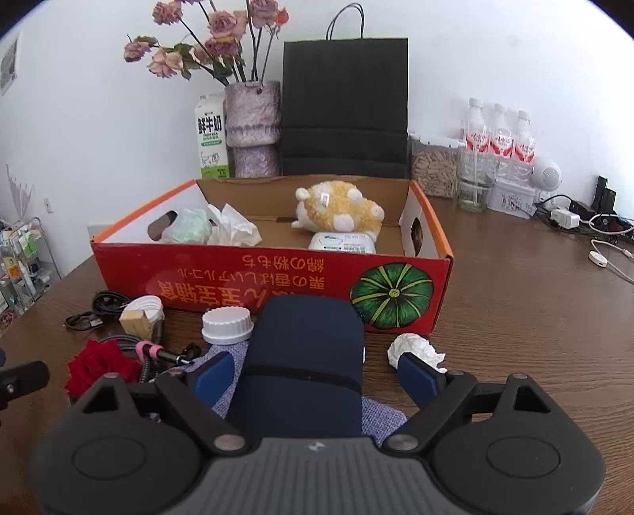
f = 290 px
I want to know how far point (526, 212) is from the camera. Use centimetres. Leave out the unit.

47.6

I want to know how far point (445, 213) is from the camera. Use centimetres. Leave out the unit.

47.0

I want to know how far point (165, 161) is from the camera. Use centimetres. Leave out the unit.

76.1

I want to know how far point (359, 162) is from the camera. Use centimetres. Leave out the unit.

54.7

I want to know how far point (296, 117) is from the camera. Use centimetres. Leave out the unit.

52.6

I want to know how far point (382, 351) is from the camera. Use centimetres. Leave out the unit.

21.1

